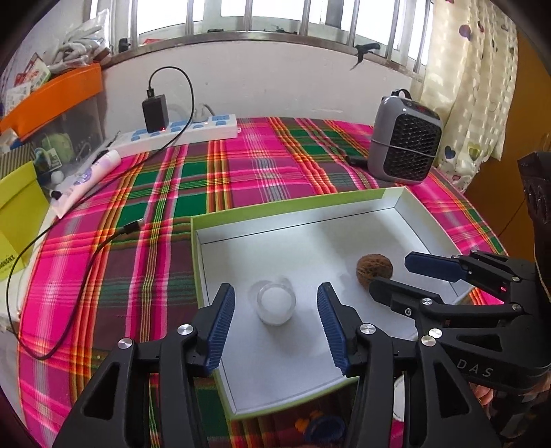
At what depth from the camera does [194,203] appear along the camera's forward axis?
22.3cm

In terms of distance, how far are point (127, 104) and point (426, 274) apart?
0.652 metres

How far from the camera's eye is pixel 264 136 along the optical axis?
360 mm

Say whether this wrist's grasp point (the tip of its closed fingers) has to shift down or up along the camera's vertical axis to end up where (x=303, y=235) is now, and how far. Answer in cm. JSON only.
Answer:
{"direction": "up", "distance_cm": 3.3}

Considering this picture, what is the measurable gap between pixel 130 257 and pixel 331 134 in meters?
0.417

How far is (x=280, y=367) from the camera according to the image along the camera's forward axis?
122mm

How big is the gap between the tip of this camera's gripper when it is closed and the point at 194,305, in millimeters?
67

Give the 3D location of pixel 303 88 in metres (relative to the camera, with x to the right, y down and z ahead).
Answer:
(0.073, -0.379, 0.456)

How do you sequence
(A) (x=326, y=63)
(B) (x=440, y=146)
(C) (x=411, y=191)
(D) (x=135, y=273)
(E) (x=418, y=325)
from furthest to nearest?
(B) (x=440, y=146) > (A) (x=326, y=63) > (C) (x=411, y=191) > (D) (x=135, y=273) > (E) (x=418, y=325)

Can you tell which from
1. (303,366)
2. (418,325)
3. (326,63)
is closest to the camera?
(418,325)

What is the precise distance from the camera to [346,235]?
0.206 metres

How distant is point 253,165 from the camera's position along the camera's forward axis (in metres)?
0.284

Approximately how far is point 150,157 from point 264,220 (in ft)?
0.829

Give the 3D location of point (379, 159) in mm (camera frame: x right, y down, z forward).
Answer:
(146, -106, 260)

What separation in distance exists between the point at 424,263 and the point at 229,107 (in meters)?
0.521

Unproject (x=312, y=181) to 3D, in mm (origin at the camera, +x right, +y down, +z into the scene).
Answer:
(49, -69, 269)

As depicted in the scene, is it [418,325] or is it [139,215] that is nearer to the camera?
[418,325]

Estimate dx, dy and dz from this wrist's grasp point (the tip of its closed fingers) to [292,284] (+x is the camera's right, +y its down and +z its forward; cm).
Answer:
(1.4, 0.6, 3.6)

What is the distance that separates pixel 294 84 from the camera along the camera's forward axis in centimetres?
44.5

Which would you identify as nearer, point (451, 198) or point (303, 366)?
point (303, 366)

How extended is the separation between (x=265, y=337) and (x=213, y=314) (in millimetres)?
66

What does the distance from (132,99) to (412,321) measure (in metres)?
0.662

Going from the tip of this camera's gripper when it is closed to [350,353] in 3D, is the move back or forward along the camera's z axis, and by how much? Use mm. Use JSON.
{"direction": "back", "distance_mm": 63}

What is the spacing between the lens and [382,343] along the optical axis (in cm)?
6.5

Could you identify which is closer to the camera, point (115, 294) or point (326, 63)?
point (115, 294)

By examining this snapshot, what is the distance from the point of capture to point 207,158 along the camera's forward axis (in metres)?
0.292

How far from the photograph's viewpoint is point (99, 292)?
0.141m
